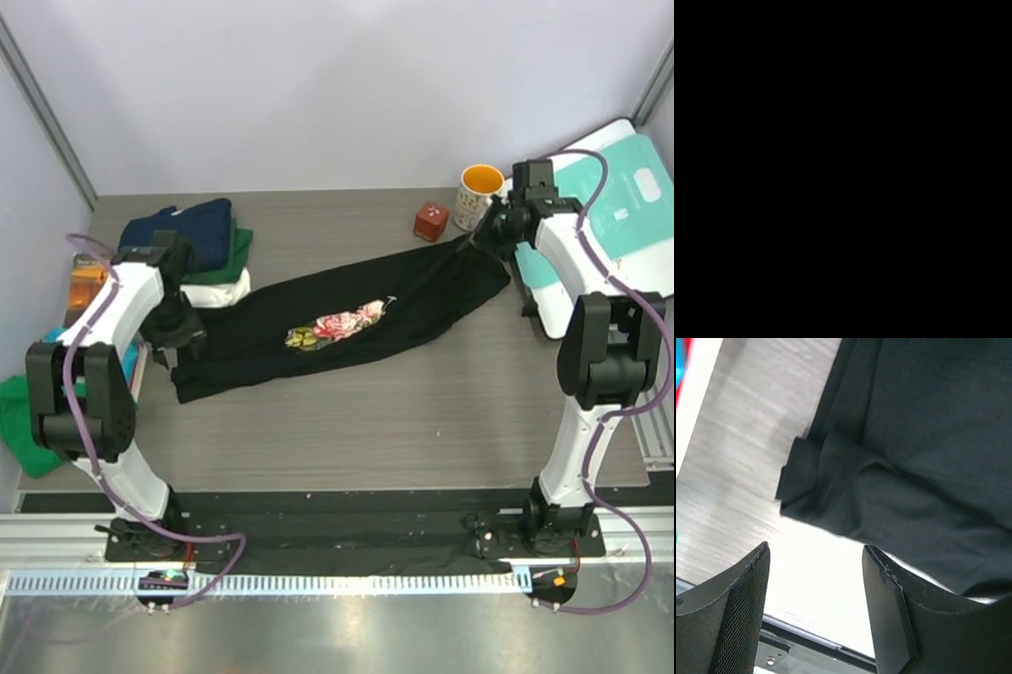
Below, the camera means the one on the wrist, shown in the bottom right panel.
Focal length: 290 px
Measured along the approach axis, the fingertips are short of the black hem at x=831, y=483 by 55mm.
